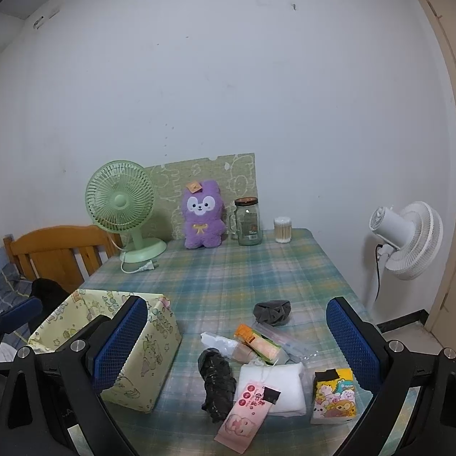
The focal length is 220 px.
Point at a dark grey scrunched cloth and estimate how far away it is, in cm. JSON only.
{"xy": [272, 312], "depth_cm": 32.7}
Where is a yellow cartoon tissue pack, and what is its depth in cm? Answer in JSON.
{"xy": [333, 393], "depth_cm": 19.3}
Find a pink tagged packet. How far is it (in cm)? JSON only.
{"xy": [244, 418], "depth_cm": 18.7}
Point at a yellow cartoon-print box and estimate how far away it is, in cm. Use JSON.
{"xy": [152, 352], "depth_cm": 23.9}
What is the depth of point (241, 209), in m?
0.663
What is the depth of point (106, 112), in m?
0.640
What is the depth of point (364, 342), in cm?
6.8
